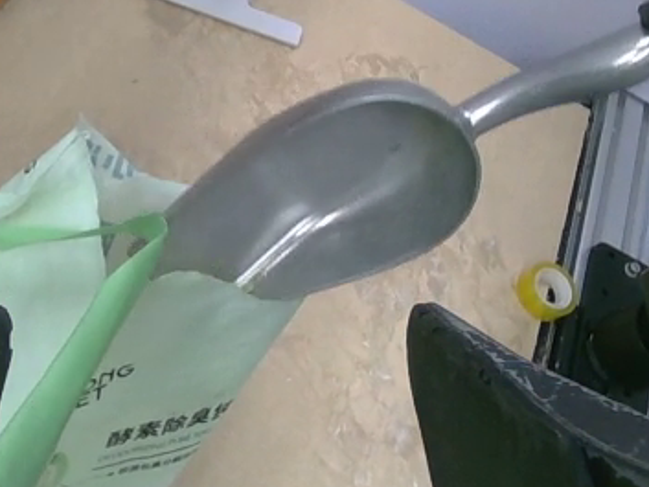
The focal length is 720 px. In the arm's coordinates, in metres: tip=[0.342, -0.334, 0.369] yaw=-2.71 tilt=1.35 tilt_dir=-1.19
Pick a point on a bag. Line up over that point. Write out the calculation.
Bag: pixel (129, 368)
Where the gripper would land: (112, 467)
Offset right in the picture: about -0.001 m
Offset up in the picture: about 0.029 m
Picture right, in the arm's axes = (cos(yaw), sin(yaw)) = (cos(-2.71), sin(-2.71)) = (-0.908, -0.418)
Picture up, in the arm's axes = (-sin(yaw), cos(yaw)) = (0.418, -0.908)
Move = offset right * picture right + offset up * picture up = -0.001 * (-0.908, -0.418) + 0.029 * (0.418, -0.908) = (0.013, -0.026) m
Goal = tip + move = (0.342, -0.334) + (0.013, -0.026) = (0.355, -0.360) m
Distance to move = sqrt(0.013^2 + (-0.026)^2) = 0.029 m
Already lined up (within 0.02 m)? 0.029 >= 0.02, so no
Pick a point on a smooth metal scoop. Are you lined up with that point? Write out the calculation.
Smooth metal scoop: pixel (353, 181)
Where the gripper would land: (112, 467)
Offset right in the picture: about 0.072 m
Offset up in the picture: about 0.090 m
Picture right, in the arm's axes = (cos(yaw), sin(yaw)) = (cos(-2.71), sin(-2.71)) = (-0.908, -0.418)
Picture up, in the arm's axes = (-sin(yaw), cos(yaw)) = (0.418, -0.908)
Move = offset right * picture right + offset up * picture up = 0.072 * (-0.908, -0.418) + 0.090 * (0.418, -0.908) = (-0.028, -0.112) m
Goal = tip + move = (0.342, -0.334) + (-0.028, -0.112) = (0.314, -0.446) m
Distance to move = sqrt((-0.028)^2 + (-0.112)^2) = 0.115 m
Lined up (within 0.02 m)? 0.115 >= 0.02, so no
